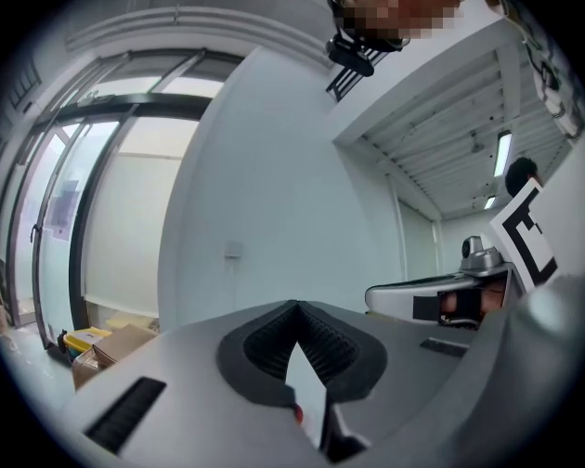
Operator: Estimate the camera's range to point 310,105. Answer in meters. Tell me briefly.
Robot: About 1.24 m.
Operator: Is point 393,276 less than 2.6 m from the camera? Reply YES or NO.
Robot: YES
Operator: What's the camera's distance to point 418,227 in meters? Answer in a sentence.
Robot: That's 2.57 m.
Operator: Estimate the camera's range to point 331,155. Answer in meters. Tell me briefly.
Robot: 1.19 m.
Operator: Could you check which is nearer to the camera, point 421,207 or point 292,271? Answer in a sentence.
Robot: It's point 292,271.
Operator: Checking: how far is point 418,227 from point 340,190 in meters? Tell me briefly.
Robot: Looks like 2.87 m.
